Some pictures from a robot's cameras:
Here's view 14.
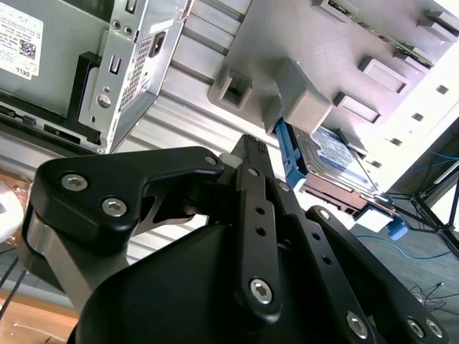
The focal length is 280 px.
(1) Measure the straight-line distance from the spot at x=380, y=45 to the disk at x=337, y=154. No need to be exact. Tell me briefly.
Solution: Roughly 13cm.
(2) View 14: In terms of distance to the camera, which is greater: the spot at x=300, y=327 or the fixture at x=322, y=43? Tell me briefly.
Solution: Probably the fixture at x=322, y=43.
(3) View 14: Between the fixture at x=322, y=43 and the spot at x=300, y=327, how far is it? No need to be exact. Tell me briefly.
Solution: Around 32cm, point to point.
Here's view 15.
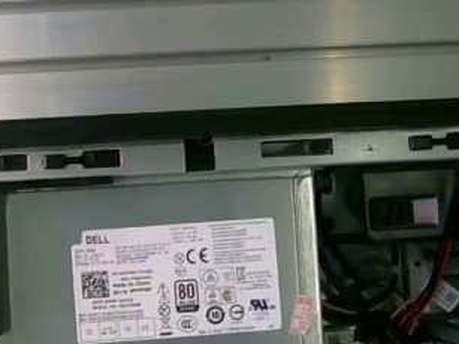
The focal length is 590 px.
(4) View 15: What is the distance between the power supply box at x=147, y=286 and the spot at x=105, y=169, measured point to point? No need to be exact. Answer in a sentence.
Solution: That's roughly 5cm.
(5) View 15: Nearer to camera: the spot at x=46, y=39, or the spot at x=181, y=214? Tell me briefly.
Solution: Should be the spot at x=181, y=214.
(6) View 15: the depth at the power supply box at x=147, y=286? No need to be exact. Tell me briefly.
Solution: Looks like 22cm.
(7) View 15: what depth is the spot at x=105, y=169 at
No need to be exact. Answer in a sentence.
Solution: The camera is 21cm from the spot at x=105, y=169.
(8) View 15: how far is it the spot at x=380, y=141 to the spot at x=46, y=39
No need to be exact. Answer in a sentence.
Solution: It's about 24cm.
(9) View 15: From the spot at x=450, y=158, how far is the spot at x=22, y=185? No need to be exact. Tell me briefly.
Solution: About 16cm, straight-line.
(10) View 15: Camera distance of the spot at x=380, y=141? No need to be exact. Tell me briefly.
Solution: Looks like 23cm.
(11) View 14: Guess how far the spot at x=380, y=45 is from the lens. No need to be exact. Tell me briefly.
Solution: 31cm or so.
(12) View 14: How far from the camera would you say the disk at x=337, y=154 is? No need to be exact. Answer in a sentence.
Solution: It's 30cm away.
